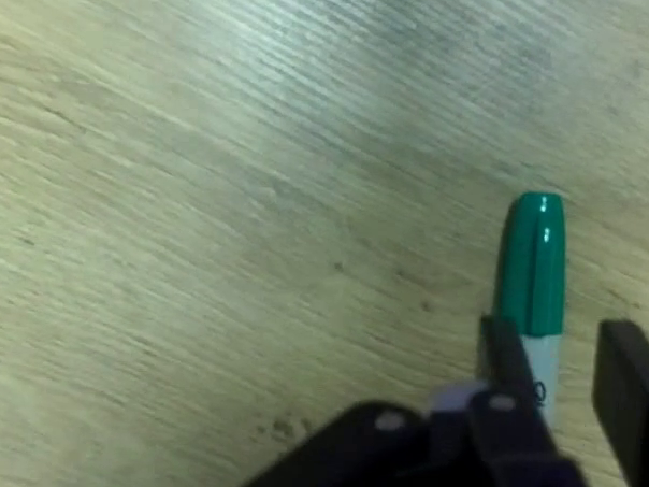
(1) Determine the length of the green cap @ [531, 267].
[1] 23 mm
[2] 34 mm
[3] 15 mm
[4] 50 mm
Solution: [4]
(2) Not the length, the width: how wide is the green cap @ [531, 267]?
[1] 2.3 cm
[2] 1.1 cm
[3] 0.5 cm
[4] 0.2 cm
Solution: [1]
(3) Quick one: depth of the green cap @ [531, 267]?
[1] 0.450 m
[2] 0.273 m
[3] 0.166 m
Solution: [2]
